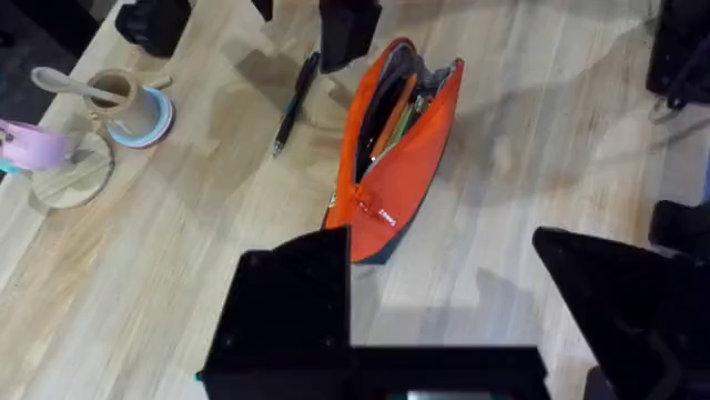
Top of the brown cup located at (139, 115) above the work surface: 68 millimeters
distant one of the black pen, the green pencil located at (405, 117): the black pen
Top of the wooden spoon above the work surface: 114 millimeters
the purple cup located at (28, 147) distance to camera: 383 millimeters
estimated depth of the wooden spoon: 413 millimeters
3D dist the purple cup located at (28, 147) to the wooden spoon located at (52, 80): 78 millimeters
